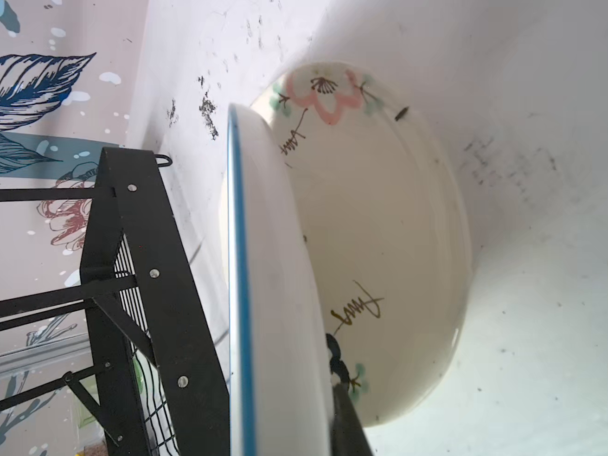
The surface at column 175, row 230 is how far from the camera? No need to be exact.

33 cm

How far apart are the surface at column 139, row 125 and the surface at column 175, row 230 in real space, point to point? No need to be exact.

23 cm

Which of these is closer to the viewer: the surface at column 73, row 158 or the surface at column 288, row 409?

the surface at column 288, row 409

